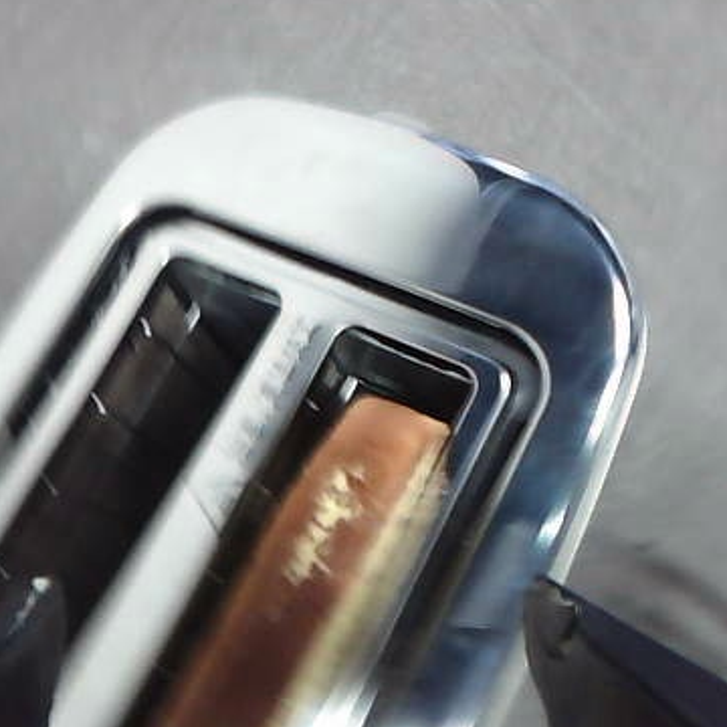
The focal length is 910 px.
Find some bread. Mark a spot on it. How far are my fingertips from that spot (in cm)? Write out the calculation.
Where the fingertips would meet: at (295, 610), depth ≈ 13.3 cm
Bread: at (336, 546), depth ≈ 15.9 cm
Forward = object depth - fingertip depth = 15.9 - 13.3 = 2.6 cm
Right of the fingertips ≈ 0.7 cm
Down from the fingertips ≈ -0.6 cm
Total distance = √(forward² + right² + down²) = √(2.6² + 0.7² + (-0.6)²) = 2.8 cm
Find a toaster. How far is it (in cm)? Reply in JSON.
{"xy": [283, 261], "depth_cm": 23.8}
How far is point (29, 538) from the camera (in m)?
0.249
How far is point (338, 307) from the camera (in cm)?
23.1
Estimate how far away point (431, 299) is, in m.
0.224
